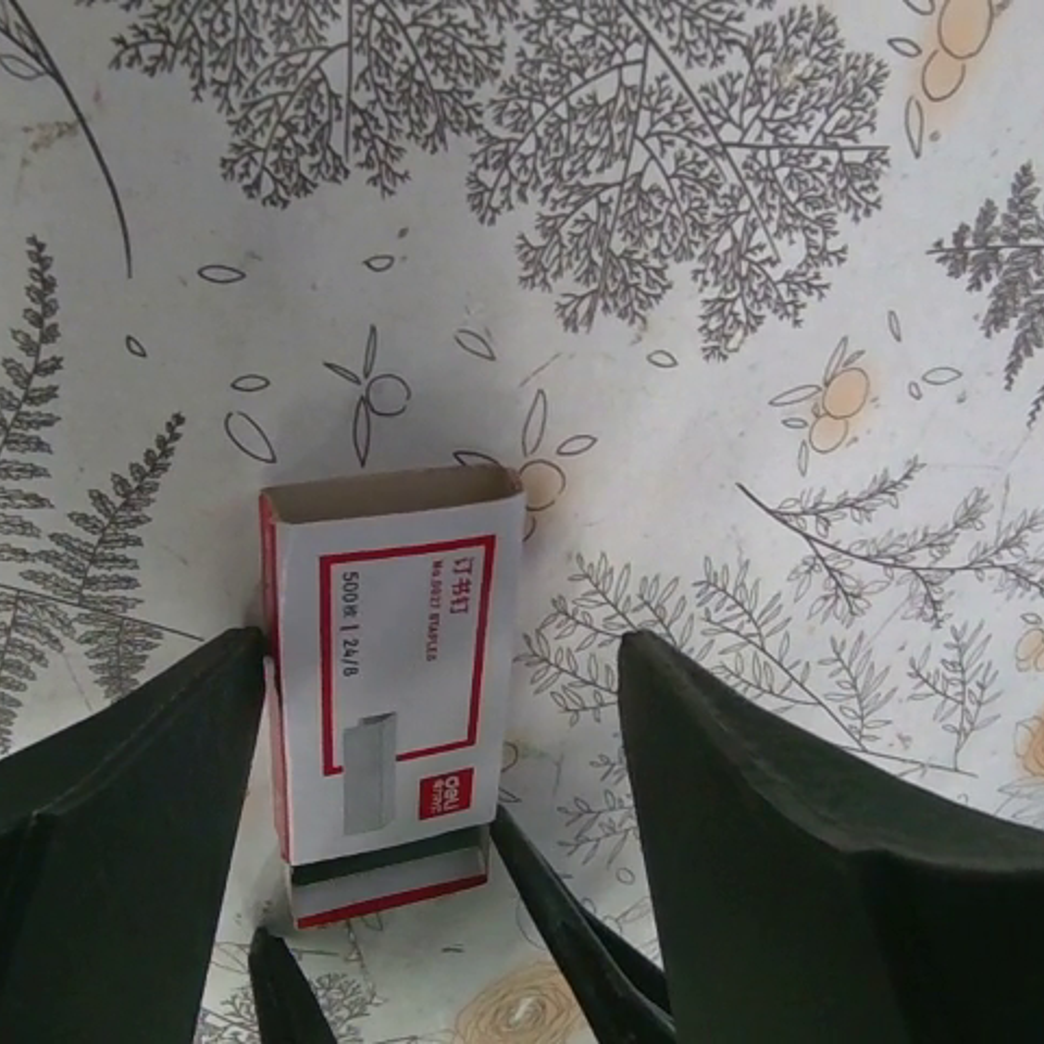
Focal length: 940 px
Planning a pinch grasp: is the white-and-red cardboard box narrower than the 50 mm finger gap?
Yes.
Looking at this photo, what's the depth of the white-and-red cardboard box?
137 mm.
